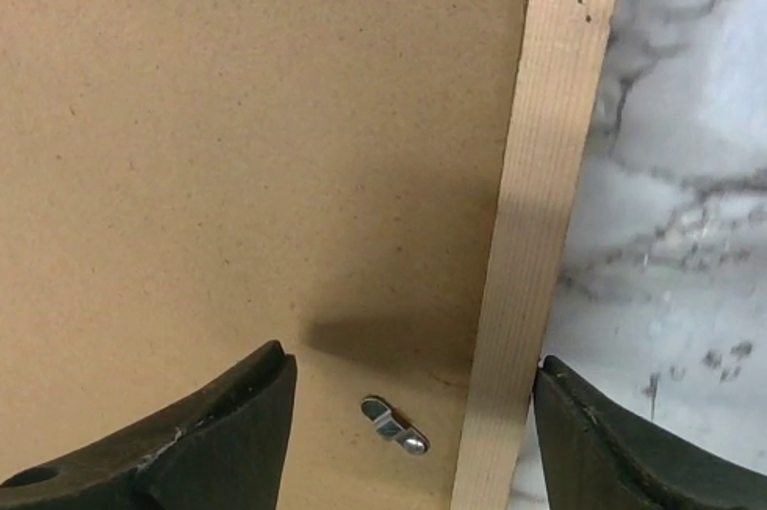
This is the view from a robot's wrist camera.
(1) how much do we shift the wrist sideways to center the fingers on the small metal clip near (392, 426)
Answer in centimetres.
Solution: left: 0.5
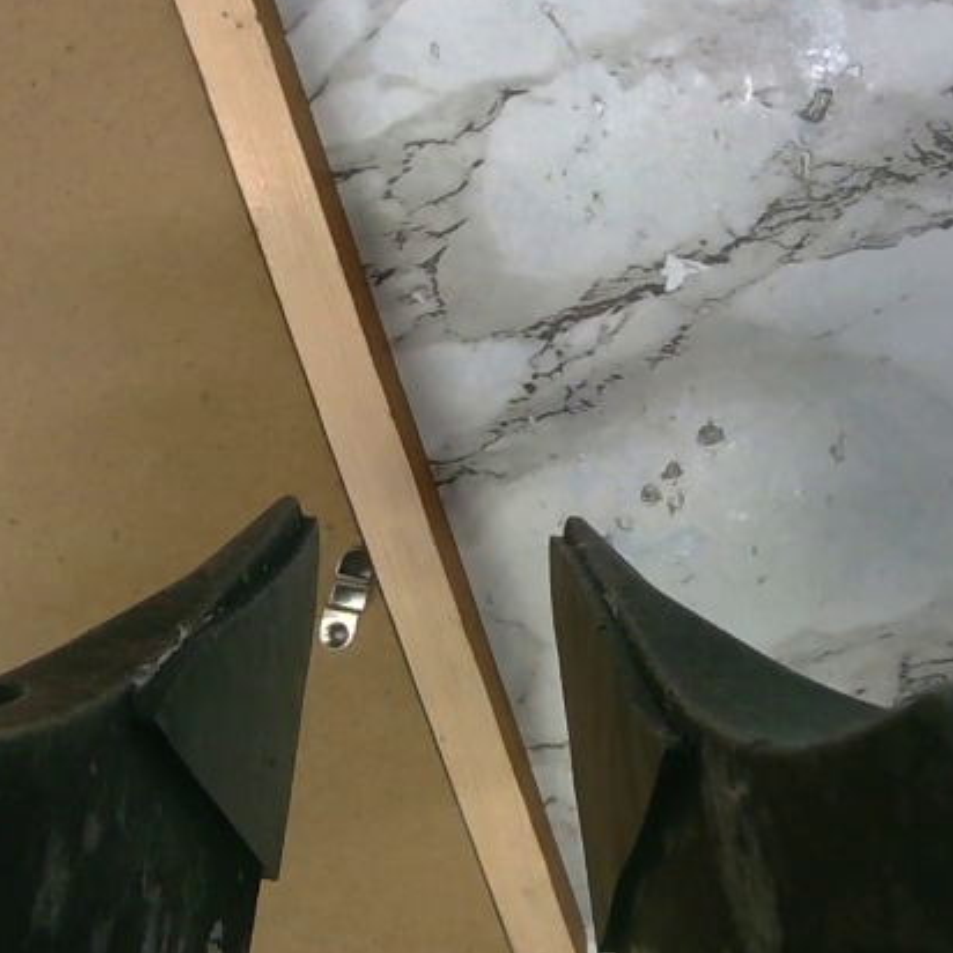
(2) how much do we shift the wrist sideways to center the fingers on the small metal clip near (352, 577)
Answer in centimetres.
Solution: left: 2.1
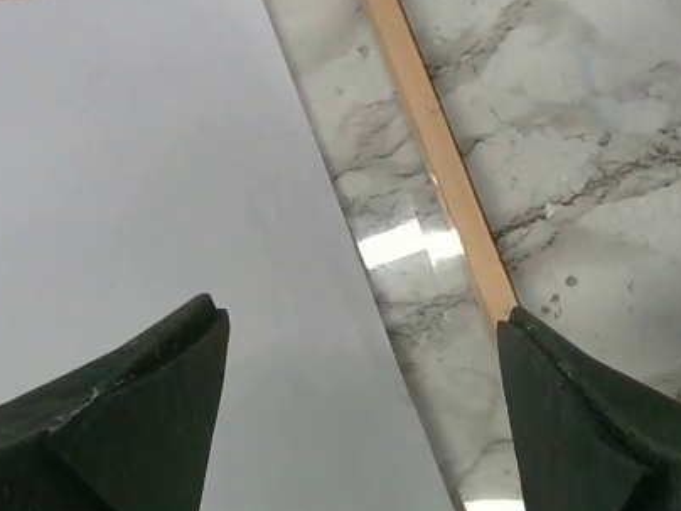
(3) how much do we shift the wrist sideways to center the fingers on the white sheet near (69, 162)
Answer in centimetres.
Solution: left: 18.8
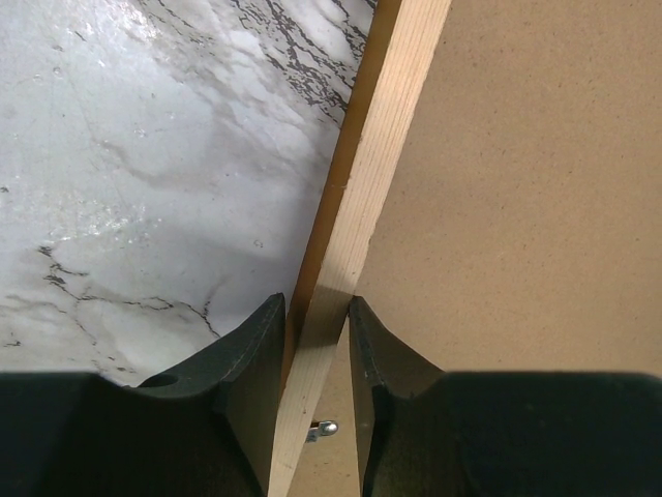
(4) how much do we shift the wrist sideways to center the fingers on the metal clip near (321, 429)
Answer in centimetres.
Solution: right: 0.1
